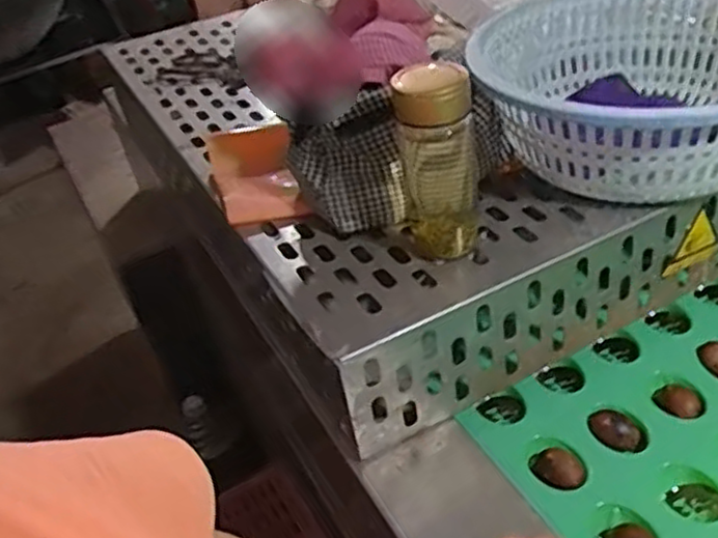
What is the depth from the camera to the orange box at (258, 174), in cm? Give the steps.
Edges: (243, 128), (267, 222)
Actual size parallel to the image plane ≈ 11.2 cm
Size in the image = √((267 - 243)² + (222 - 128)²) = 97 px
Focal length ≈ 750 px
Depth = focal length × actual size / size in the image = 750 × 11.2 / 97 = 86.6 cm
